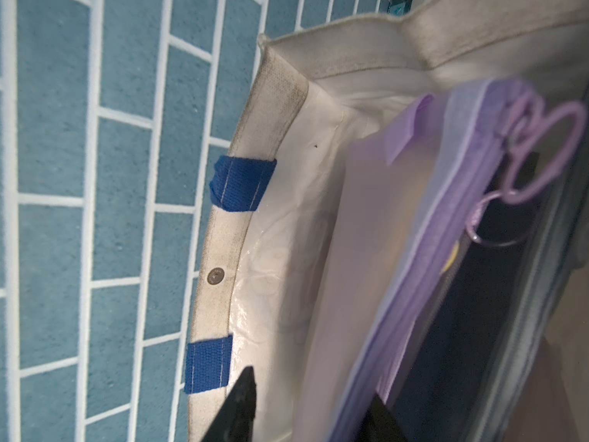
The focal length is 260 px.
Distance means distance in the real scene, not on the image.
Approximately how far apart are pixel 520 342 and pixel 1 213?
274mm

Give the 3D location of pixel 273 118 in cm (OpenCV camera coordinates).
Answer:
(-1.2, -5.4, 14.9)

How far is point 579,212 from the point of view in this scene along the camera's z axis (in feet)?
0.26

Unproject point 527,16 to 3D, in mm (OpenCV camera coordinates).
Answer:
(71, -58, 80)

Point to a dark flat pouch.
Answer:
(482, 307)

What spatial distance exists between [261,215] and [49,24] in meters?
0.17

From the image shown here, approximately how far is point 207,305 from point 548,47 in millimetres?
224

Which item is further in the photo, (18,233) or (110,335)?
(110,335)

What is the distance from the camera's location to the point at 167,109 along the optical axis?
21.2cm

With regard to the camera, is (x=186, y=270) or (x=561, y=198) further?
(x=186, y=270)

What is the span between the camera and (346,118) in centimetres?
17.1

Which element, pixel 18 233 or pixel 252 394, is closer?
pixel 252 394

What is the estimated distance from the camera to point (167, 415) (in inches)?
10.97

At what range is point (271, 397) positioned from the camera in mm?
231

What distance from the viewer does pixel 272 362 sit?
9.18 inches

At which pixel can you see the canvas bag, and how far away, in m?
(241, 248), 0.201 m

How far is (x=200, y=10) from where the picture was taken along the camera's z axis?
0.693 ft

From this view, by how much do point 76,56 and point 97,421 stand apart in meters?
0.28

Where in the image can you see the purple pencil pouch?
[382, 248]

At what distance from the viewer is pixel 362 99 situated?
151 millimetres
